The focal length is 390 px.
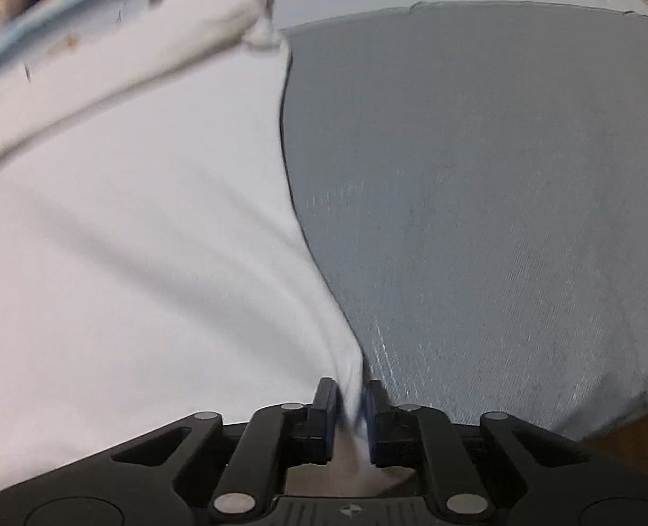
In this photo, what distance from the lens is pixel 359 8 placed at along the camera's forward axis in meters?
0.31

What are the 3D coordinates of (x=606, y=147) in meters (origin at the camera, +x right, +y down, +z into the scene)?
(0.188, -0.084, 0.209)

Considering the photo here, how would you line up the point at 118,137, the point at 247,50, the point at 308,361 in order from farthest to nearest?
1. the point at 247,50
2. the point at 118,137
3. the point at 308,361

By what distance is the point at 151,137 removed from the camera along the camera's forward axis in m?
0.25

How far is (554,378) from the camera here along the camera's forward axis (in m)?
0.15

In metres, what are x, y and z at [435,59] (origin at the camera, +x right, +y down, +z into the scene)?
(0.081, -0.156, 0.263)

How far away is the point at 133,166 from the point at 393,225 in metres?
0.18

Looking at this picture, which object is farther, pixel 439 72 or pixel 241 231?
pixel 439 72

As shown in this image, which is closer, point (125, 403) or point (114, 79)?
point (125, 403)

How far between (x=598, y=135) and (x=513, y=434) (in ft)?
0.79

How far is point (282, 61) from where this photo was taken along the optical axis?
279 mm

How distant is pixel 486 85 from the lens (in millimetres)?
244

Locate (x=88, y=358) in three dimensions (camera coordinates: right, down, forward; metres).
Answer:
(-0.118, 0.044, 0.167)

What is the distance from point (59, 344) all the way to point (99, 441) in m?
0.07

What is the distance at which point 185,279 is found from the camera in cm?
17.6

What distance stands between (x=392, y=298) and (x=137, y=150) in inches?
7.90

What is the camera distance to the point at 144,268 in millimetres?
191

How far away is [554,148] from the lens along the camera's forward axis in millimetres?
212

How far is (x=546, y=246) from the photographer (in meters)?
0.18

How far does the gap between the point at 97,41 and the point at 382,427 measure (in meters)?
0.53

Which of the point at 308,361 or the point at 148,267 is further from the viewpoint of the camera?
the point at 148,267

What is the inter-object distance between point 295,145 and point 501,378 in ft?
0.57

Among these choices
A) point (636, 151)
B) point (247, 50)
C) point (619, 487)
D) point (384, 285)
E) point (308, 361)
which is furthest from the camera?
point (247, 50)
